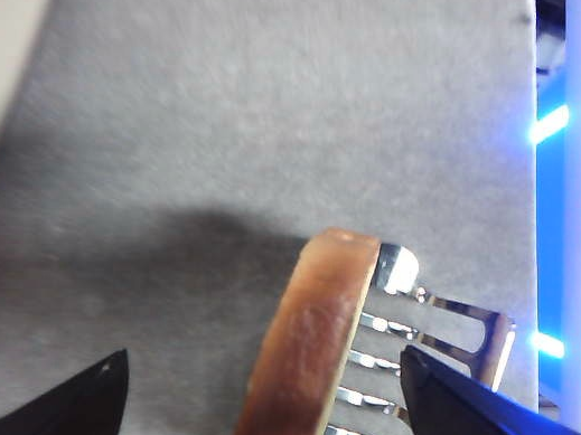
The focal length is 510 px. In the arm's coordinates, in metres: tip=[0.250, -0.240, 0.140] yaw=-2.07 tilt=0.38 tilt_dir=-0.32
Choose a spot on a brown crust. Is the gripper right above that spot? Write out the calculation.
Brown crust: pixel (290, 385)
Spot straight below the gripper: (272, 370)
Error right in the image ≈ 0.005 m
Error up in the image ≈ -0.003 m
Image right, in the arm's axes = (cos(yaw), sin(yaw)) = (cos(-2.07), sin(-2.07)) = (-0.479, -0.878)
Image up, in the arm's axes = (-sin(yaw), cos(yaw)) = (0.878, -0.479)
Move = error right · image right + error up · image up = 0.005 · (-0.479, -0.878) + (-0.003) · (0.878, -0.479) = (-0.005, -0.003) m
Target = tip + move = (0.250, -0.240) + (-0.005, -0.003) = (0.245, -0.243) m
Length of the move = √((-0.005)² + (-0.003)²) = 0.006 m
Lined up (within 0.02 m)? 0.006 < 0.02, so yes
